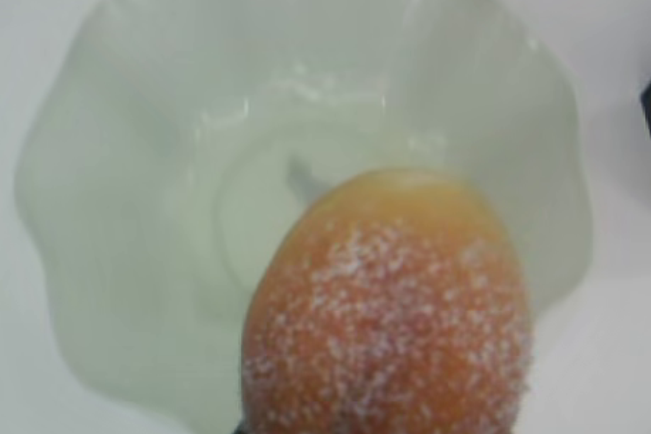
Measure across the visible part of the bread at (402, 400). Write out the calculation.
Actual span ≈ 3.8 cm
Endpoints: (242, 389), (518, 408)
Apparent span = √((518 − 242)² + (408 − 389)²) = 277 px
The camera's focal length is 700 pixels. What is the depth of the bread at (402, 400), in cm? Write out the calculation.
Depth = focal length × actual span / apparent span = 700 × 3.8 / 277 = 9.6 cm
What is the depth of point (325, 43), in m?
0.315
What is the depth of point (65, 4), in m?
0.342
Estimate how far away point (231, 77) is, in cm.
31.3
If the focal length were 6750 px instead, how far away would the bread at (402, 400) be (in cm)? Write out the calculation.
Depth = focal length × actual span / apparent span = 6750 × 3.8 / 277 = 92.6 cm
